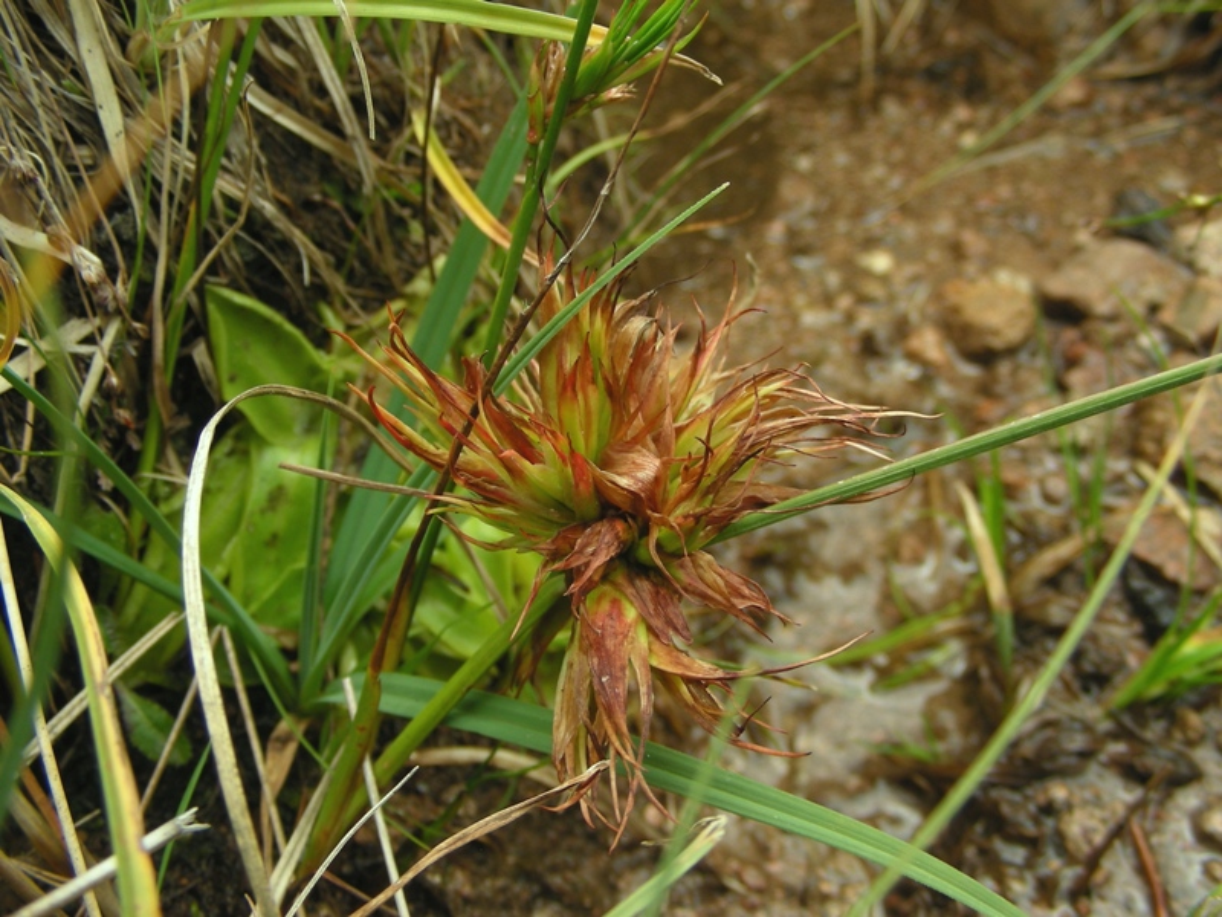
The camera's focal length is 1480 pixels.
For the flower head and the green leaf at pixel (263, 362), whose distance to the camera is larger?
Answer: green leaf
Less than 40 cm from the camera: is that where the small rock at pixel (1115, 280) is? (Y/N)
Answer: Y
What is the true 3D distance from the green grass blade at pixel (429, 343) to the small rock at pixel (1115, 280)? Use centimetres. A rough figure will do. Leave out the unit.
Answer: 13
what is distance of the green grass blade at pixel (429, 343) to the camera
Use centimetres. A rough figure will do. Leave out the unit.
Answer: 17
Estimate how far from the lens the spot at (517, 717) is. Use centimetres. A rough figure will do. Leave out the unit.
Answer: 15
